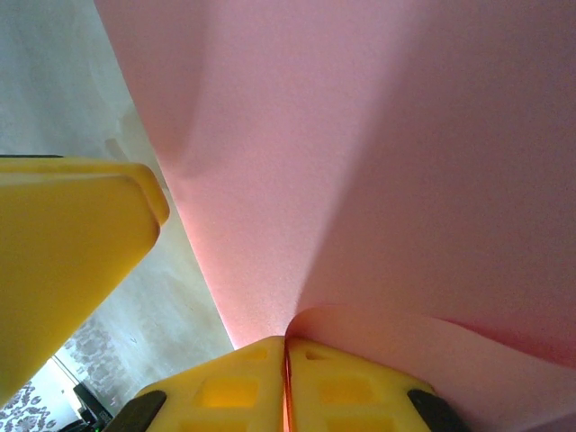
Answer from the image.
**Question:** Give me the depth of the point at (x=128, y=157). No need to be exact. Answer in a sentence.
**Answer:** In camera coordinates, the point at (x=128, y=157) has a depth of 11 centimeters.

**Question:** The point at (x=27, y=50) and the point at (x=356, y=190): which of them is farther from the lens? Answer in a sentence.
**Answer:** Comparing the point at (x=27, y=50) with the point at (x=356, y=190), the object at greater depth is the point at (x=27, y=50).

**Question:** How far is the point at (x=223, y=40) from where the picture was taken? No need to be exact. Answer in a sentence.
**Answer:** The point at (x=223, y=40) is at a depth of 7 centimeters.

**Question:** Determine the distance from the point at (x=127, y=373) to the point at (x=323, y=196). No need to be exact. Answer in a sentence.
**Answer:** The point at (x=323, y=196) lies at a distance from the point at (x=127, y=373) of about 24 centimeters.

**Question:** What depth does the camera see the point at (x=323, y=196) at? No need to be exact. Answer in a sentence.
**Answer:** In this image, the depth of the point at (x=323, y=196) is roughly 7 centimeters.

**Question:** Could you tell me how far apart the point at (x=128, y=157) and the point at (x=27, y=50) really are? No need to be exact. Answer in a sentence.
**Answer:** A straight line from the point at (x=128, y=157) to the point at (x=27, y=50) would be 6 centimeters long.

